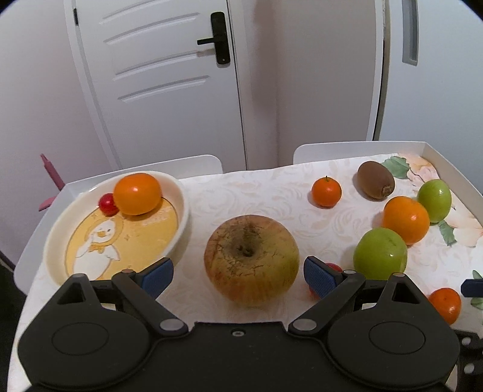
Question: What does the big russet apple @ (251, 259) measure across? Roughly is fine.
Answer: approx. 6 centimetres

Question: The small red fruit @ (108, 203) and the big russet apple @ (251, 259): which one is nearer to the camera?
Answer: the big russet apple

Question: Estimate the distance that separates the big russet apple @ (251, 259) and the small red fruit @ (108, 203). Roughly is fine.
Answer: approx. 22 centimetres

